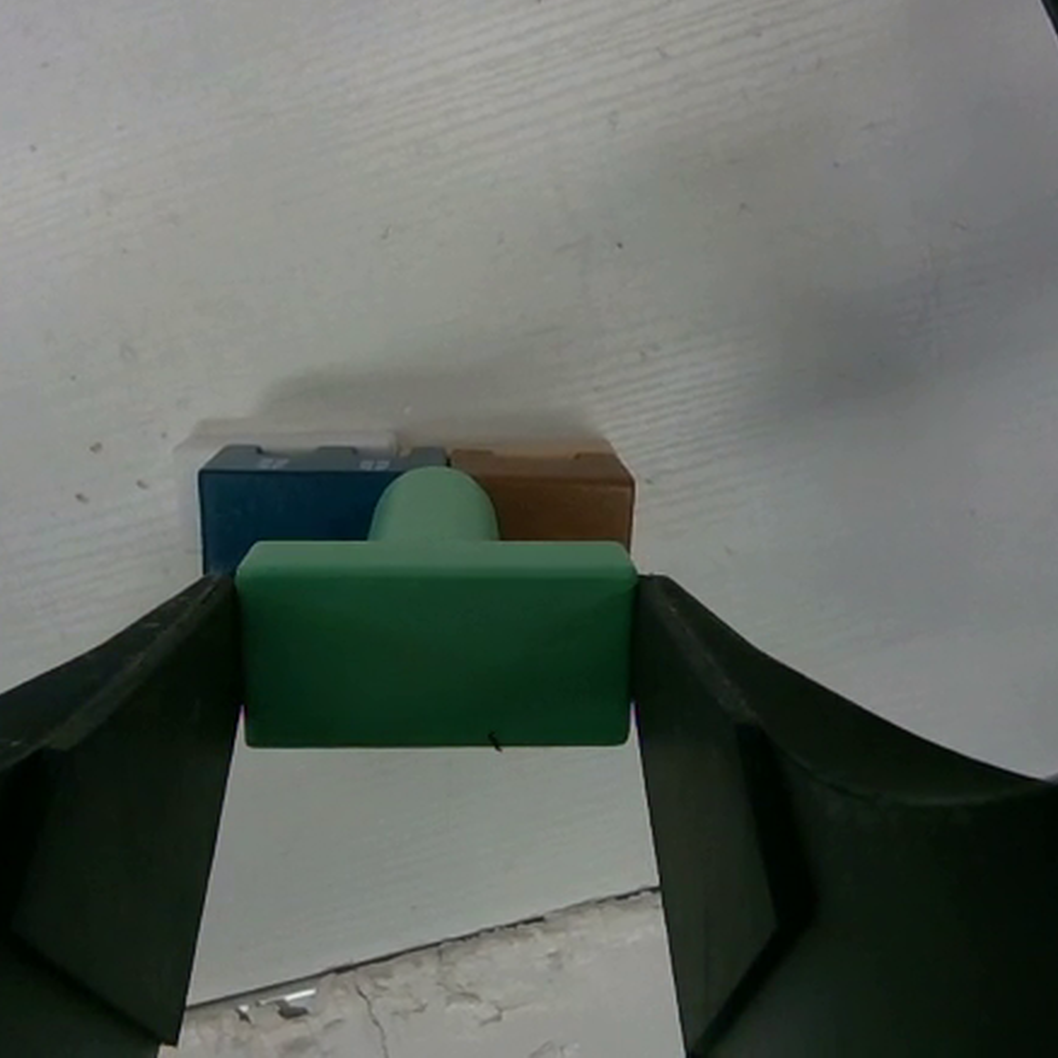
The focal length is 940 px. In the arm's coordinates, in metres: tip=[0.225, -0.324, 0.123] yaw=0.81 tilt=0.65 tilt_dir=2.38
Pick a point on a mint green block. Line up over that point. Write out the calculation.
Mint green block: pixel (436, 653)
Where the gripper would land: (429, 641)
Gap right in the picture ≈ 0.001 m
Gap up in the picture ≈ 0.001 m
Picture right, in the arm's axes = (cos(yaw), sin(yaw)) = (cos(0.81), sin(0.81)) = (0.689, 0.724)
Picture up, in the arm's axes = (-sin(yaw), cos(yaw)) = (-0.724, 0.689)
Move = gap right * picture right + gap up * picture up = 0.001 * (0.689, 0.724) + 0.001 * (-0.724, 0.689) = (0.000, 0.001) m
Target = tip + move = (0.225, -0.324) + (0.000, 0.001) = (0.225, -0.323) m
Distance to move = sqrt(0.000^2 + 0.001^2) = 0.001 m
Lined up before the move (within 0.02 m)? 0.001 < 0.02, so yes
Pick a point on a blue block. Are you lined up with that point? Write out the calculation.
Blue block: pixel (281, 496)
Where the gripper would land: (429, 641)
Gap right in the picture ≈ -0.039 m
Gap up in the picture ≈ 0.006 m
Picture right, in the arm's axes = (cos(yaw), sin(yaw)) = (cos(0.81), sin(0.81)) = (0.689, 0.724)
Picture up, in the arm's axes = (-sin(yaw), cos(yaw)) = (-0.724, 0.689)
Move = gap right * picture right + gap up * picture up = -0.039 * (0.689, 0.724) + 0.006 * (-0.724, 0.689) = (-0.031, -0.024) m
Target = tip + move = (0.225, -0.324) + (-0.031, -0.024) = (0.194, -0.348) m
Distance to move = sqrt((-0.031)^2 + (-0.024)^2) = 0.039 m
Lined up (within 0.02 m)? 0.039 >= 0.02, so no
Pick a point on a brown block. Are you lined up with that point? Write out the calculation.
Brown block: pixel (556, 493)
Where the gripper would land: (429, 641)
Gap right in the picture ≈ 0.028 m
Gap up in the picture ≈ 0.006 m
Picture right, in the arm's axes = (cos(yaw), sin(yaw)) = (cos(0.81), sin(0.81)) = (0.689, 0.724)
Picture up, in the arm's axes = (-sin(yaw), cos(yaw)) = (-0.724, 0.689)
Move = gap right * picture right + gap up * picture up = 0.028 * (0.689, 0.724) + 0.006 * (-0.724, 0.689) = (0.015, 0.024) m
Target = tip + move = (0.225, -0.324) + (0.015, 0.024) = (0.240, -0.300) m
Distance to move = sqrt(0.015^2 + 0.024^2) = 0.028 m
Lined up (within 0.02 m)? 0.028 >= 0.02, so no
